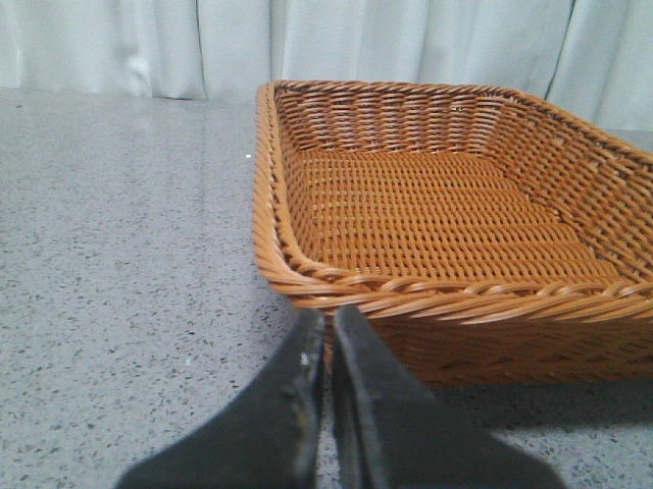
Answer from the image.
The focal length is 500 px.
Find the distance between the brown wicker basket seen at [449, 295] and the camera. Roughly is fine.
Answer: 15 cm
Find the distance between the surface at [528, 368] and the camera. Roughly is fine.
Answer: 20 cm
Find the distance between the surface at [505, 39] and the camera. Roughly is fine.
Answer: 59 cm
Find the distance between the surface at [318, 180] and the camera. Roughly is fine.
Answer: 38 cm
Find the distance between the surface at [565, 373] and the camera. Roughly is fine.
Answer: 21 cm
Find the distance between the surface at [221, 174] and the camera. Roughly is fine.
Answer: 41 cm
